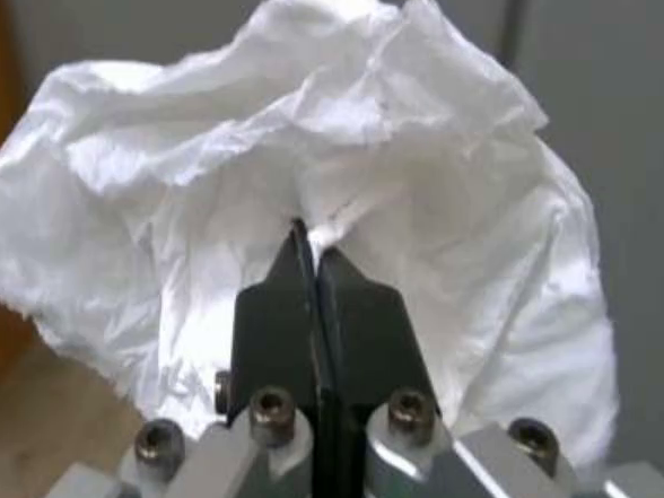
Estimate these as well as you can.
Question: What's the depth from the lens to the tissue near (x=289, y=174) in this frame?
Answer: 5.6 inches

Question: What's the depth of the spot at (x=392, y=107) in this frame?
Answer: 5.6 inches

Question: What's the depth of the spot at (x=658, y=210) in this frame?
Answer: 20.1 inches

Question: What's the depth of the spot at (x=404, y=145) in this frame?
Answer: 5.6 inches

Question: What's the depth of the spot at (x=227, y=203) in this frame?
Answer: 5.8 inches

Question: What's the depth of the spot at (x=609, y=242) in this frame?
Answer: 20.9 inches

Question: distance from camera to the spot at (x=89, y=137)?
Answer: 5.8 inches

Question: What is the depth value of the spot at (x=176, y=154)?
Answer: 5.6 inches

